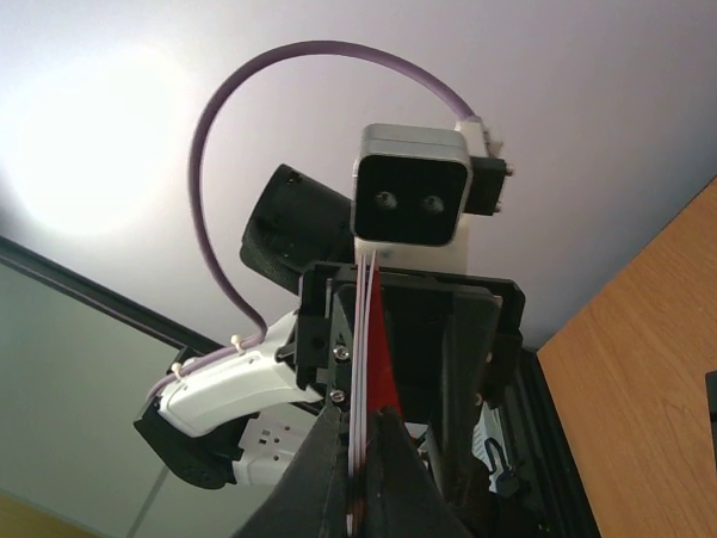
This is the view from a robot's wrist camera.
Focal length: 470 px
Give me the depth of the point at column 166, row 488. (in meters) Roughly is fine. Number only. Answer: 1.11
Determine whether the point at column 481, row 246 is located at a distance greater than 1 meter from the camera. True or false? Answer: False
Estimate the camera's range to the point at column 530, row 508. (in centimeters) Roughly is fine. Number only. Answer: 51
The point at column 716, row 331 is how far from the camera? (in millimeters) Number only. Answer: 430
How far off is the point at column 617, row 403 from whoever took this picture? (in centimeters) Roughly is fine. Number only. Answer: 49
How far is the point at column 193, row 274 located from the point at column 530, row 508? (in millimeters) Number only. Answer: 575
